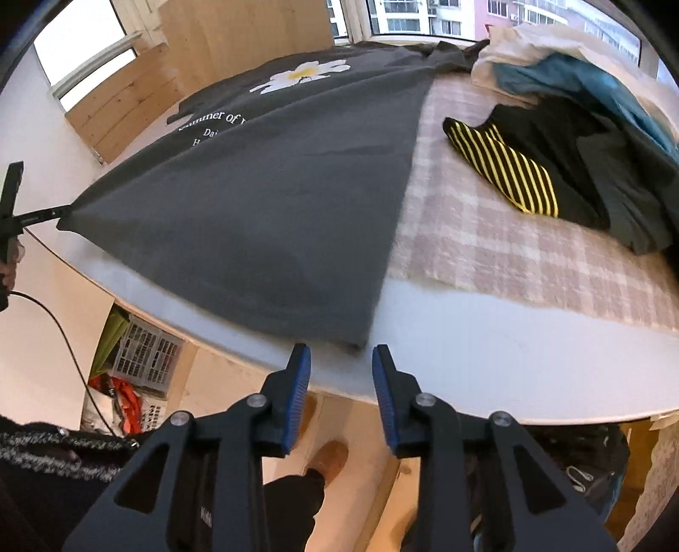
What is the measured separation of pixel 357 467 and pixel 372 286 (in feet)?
3.09

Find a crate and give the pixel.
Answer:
(144, 353)

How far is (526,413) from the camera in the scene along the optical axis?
102 millimetres

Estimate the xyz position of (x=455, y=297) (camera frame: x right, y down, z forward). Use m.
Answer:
(0.066, 0.008, 0.139)

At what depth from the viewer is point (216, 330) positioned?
0.16m

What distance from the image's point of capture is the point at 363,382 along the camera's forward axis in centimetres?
13.2

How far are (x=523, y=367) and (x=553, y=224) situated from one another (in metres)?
0.12

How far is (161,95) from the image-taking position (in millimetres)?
545

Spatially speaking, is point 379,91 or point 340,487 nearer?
point 379,91

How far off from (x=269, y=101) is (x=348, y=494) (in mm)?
1132

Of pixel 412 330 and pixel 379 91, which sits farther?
pixel 379 91

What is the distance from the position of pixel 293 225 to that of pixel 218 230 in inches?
2.54

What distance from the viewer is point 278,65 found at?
0.44 m

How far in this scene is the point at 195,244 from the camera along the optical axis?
0.19 m

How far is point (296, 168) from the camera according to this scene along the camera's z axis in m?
0.20

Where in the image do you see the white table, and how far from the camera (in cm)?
[488,353], 12.2 cm

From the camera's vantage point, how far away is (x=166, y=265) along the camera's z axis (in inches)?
7.35

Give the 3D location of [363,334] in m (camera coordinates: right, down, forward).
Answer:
(0.012, 0.027, 0.138)

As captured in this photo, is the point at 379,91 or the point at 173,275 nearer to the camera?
the point at 173,275
